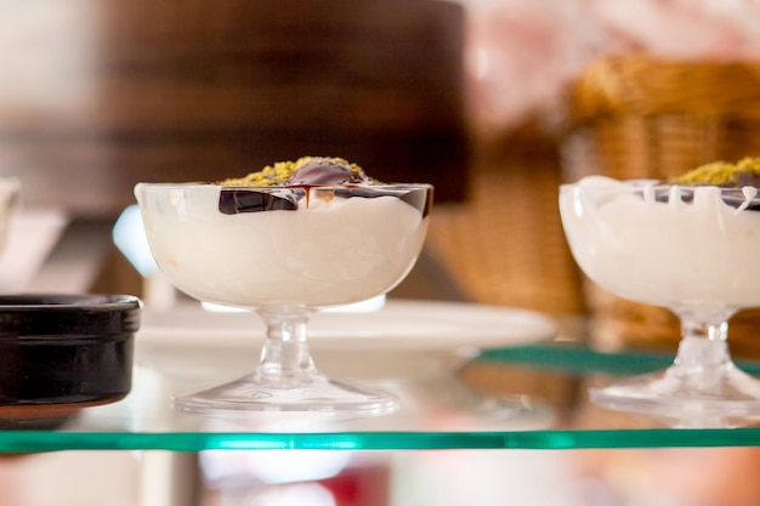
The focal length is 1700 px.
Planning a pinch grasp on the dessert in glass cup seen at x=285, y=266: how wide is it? Roughly 9.9 centimeters.
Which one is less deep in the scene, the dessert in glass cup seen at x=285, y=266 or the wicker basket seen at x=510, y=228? The dessert in glass cup, by the look of it.
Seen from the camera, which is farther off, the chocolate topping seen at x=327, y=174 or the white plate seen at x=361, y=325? The white plate, I'd say.
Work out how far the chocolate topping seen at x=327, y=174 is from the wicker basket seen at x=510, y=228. approx 69.7 centimeters
